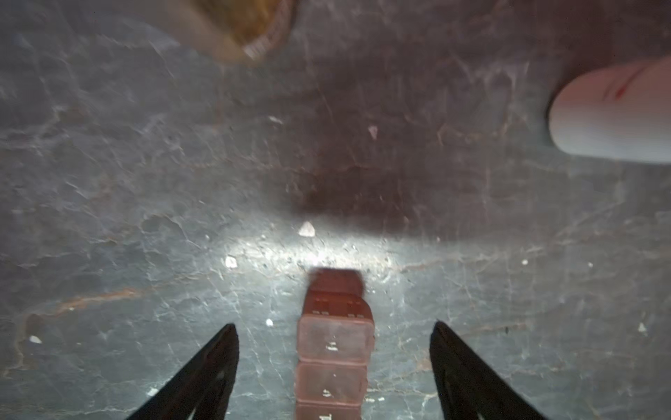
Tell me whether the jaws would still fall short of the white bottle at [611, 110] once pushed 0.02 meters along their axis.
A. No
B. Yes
B
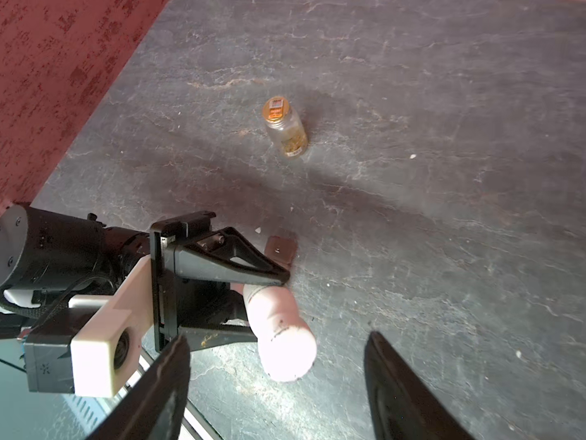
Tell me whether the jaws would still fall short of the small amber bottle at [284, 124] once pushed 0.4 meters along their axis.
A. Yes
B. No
B
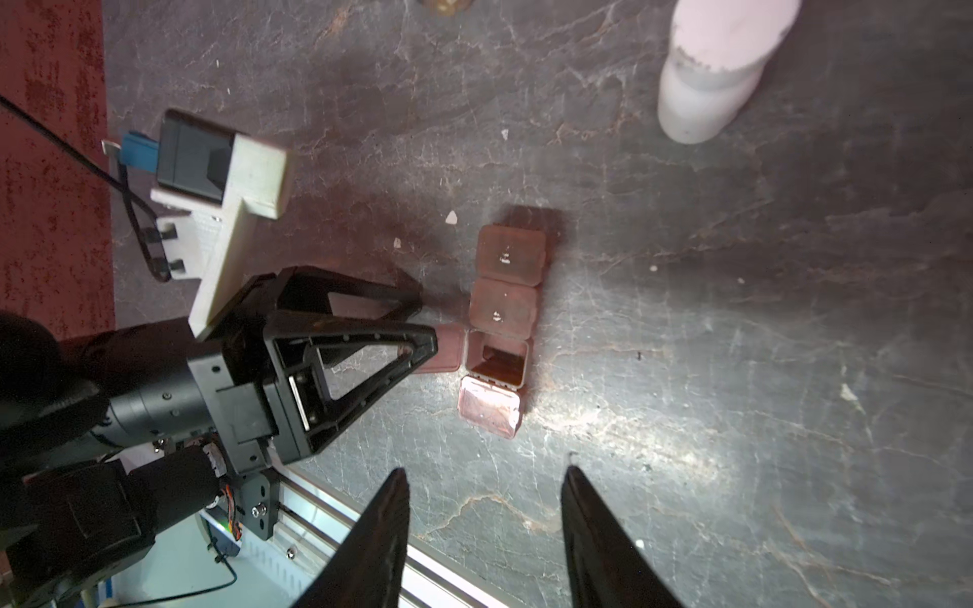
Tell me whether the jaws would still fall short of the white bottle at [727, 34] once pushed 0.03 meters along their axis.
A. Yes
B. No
A
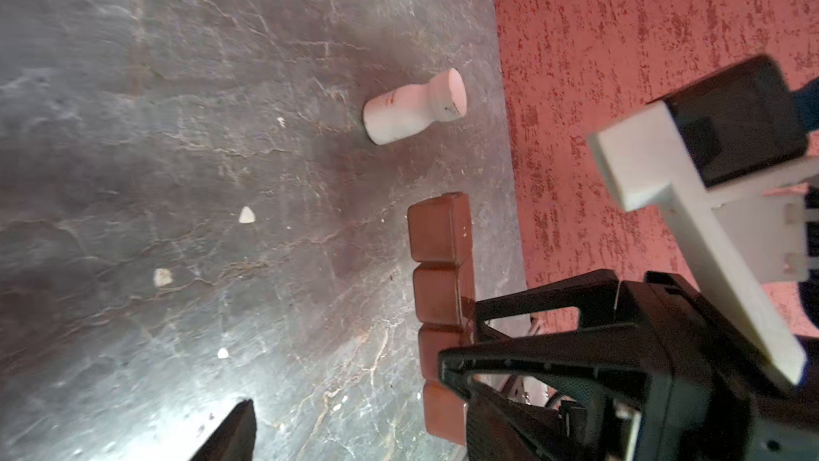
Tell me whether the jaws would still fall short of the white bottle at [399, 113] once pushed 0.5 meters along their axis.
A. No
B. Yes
A
